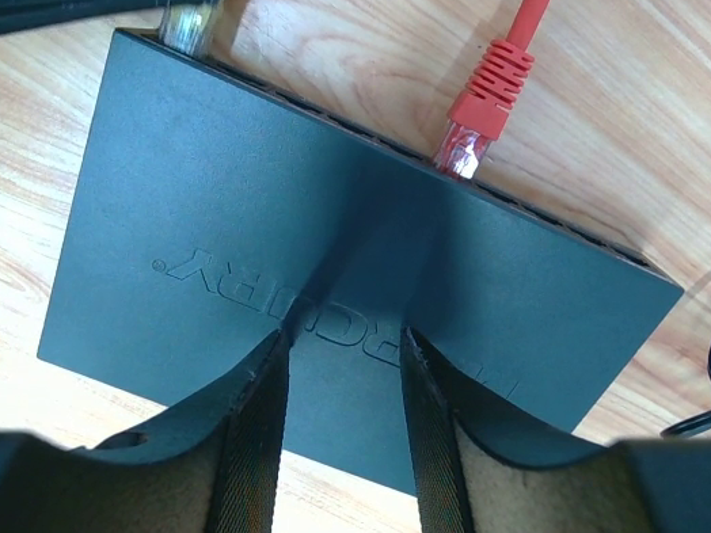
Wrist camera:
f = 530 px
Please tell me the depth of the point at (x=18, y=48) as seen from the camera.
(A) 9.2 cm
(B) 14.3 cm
B
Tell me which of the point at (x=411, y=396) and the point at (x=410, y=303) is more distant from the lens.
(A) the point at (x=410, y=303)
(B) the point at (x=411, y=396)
A
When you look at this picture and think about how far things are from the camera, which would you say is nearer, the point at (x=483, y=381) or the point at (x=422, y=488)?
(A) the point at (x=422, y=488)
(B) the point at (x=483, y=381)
A
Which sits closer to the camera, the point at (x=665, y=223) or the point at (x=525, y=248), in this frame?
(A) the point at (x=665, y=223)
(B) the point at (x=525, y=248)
B
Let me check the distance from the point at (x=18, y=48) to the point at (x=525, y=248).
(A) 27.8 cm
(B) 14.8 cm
B
